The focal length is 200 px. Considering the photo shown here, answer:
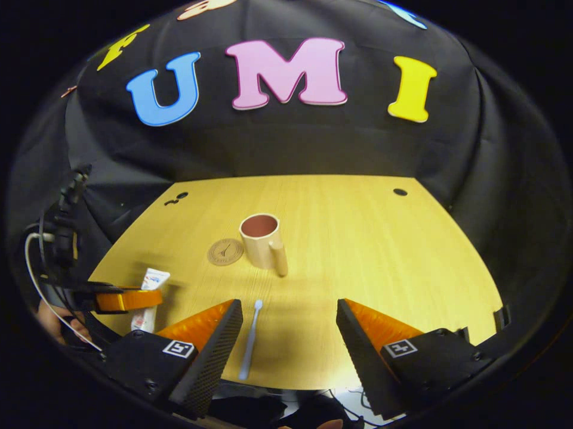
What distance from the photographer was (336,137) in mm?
581

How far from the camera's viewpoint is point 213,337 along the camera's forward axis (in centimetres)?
8.3

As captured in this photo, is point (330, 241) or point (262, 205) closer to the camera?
point (330, 241)

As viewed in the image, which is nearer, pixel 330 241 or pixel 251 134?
pixel 330 241

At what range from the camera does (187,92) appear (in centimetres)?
45.3

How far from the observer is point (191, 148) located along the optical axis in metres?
0.646

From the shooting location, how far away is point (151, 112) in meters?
0.481

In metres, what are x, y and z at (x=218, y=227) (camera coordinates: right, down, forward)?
(-0.188, 0.039, 0.503)

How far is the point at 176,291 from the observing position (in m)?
0.324

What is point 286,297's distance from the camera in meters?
0.307

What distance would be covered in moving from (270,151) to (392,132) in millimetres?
439

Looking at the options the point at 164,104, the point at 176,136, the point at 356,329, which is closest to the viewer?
the point at 356,329

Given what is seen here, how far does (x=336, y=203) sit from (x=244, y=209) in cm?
27.3

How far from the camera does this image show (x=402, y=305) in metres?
0.253

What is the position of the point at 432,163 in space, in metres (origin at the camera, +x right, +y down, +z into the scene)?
(0.569, -0.233, 0.567)

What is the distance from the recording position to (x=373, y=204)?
1.712 ft

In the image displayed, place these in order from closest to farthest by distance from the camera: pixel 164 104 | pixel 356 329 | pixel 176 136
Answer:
pixel 356 329 → pixel 164 104 → pixel 176 136

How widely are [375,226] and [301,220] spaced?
0.619 ft

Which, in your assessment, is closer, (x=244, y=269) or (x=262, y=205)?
(x=244, y=269)

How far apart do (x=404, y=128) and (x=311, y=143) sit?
336mm

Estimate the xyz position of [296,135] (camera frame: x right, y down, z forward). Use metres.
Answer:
(0.034, -0.301, 0.595)

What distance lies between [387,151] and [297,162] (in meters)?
0.334

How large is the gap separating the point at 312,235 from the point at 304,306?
0.195m
